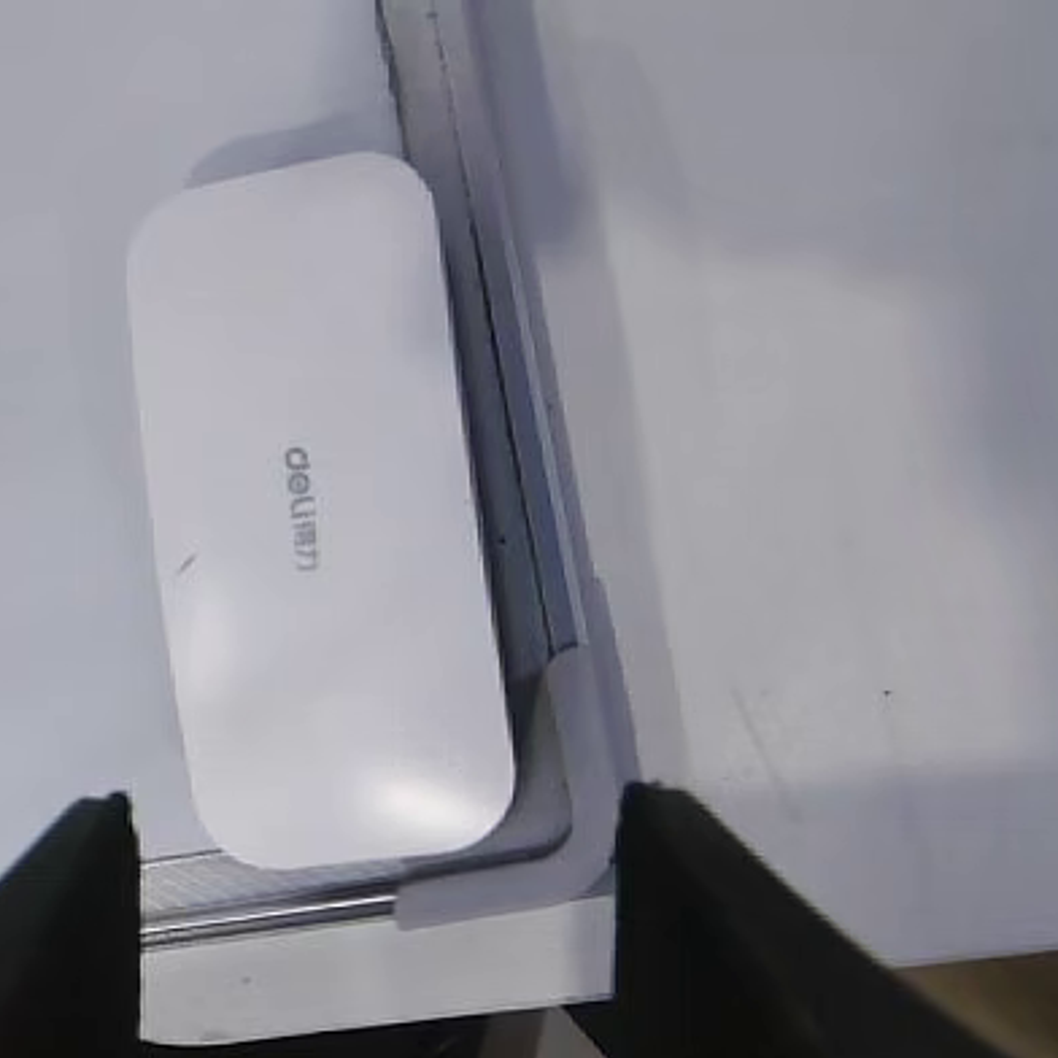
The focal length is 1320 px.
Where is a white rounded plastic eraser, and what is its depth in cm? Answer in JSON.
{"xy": [317, 551], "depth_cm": 23.9}
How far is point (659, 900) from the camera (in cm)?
10.3
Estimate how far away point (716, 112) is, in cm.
26.8
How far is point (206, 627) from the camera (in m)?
0.243
